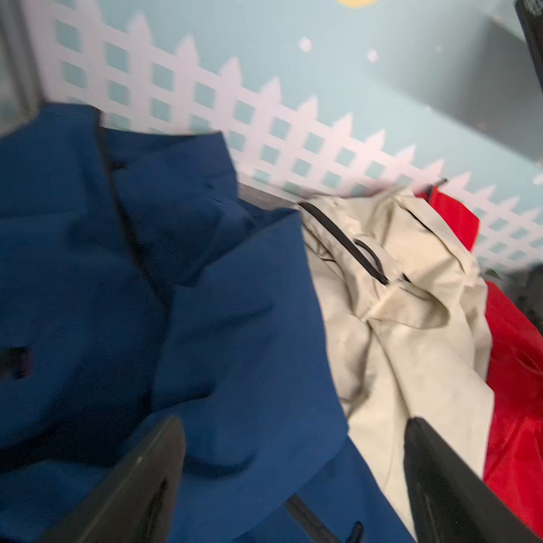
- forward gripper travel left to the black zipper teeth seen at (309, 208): 0.348 m
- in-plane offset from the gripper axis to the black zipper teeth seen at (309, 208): 0.026 m to the right and 0.038 m down
